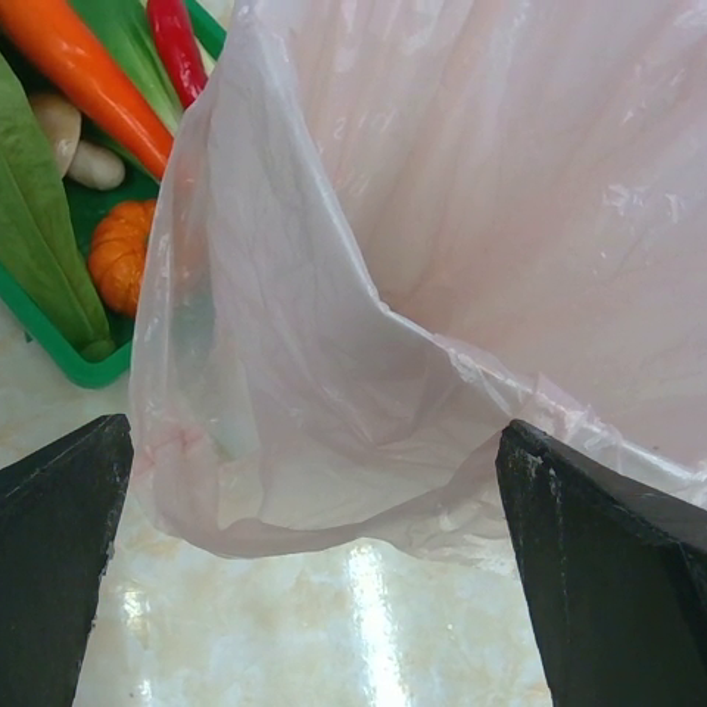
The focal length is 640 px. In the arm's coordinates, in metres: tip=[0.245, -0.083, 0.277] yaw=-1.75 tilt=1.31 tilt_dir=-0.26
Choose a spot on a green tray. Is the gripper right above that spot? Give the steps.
Green tray: pixel (87, 374)
Where the gripper would land: (183, 561)
Error right in the picture ~ -0.066 m
Error up in the picture ~ 0.088 m
Picture right, in the arm's axes = (cos(yaw), sin(yaw)) = (cos(-1.75), sin(-1.75)) = (-0.178, -0.984)
Picture up, in the arm's axes = (-sin(yaw), cos(yaw)) = (0.984, -0.178)
Move = error right * picture right + error up * picture up = -0.066 * (-0.178, -0.984) + 0.088 * (0.984, -0.178) = (0.098, 0.049) m
New position = tip + move = (0.245, -0.083) + (0.098, 0.049) = (0.343, -0.034) m
Length of the move = sqrt(0.098**2 + 0.049**2) = 0.110 m
Lined up (within 0.02 m)? 0.110 >= 0.02, so no
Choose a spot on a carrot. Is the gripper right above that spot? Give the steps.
Carrot: pixel (130, 125)
Where the gripper would land: (183, 561)
Error right in the picture ~ -0.062 m
Error up in the picture ~ 0.241 m
Picture right, in the arm's axes = (cos(yaw), sin(yaw)) = (cos(-1.75), sin(-1.75)) = (-0.178, -0.984)
Picture up, in the arm's axes = (-sin(yaw), cos(yaw)) = (0.984, -0.178)
Move = error right * picture right + error up * picture up = -0.062 * (-0.178, -0.984) + 0.241 * (0.984, -0.178) = (0.248, 0.018) m
New position = tip + move = (0.245, -0.083) + (0.248, 0.018) = (0.493, -0.065) m
Length of the move = sqrt(0.248**2 + 0.018**2) = 0.249 m
Lined up (within 0.02 m)? 0.249 >= 0.02, so no
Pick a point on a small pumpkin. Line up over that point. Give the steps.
Small pumpkin: pixel (121, 231)
Where the gripper would land: (183, 561)
Error right in the picture ~ -0.060 m
Error up in the picture ~ 0.184 m
Picture right, in the arm's axes = (cos(yaw), sin(yaw)) = (cos(-1.75), sin(-1.75)) = (-0.178, -0.984)
Picture up, in the arm's axes = (-sin(yaw), cos(yaw)) = (0.984, -0.178)
Move = error right * picture right + error up * picture up = -0.060 * (-0.178, -0.984) + 0.184 * (0.984, -0.178) = (0.192, 0.026) m
New position = tip + move = (0.245, -0.083) + (0.192, 0.026) = (0.437, -0.057) m
Length of the move = sqrt(0.192**2 + 0.026**2) = 0.194 m
Lined up before the move (within 0.02 m)? 0.194 >= 0.02, so no
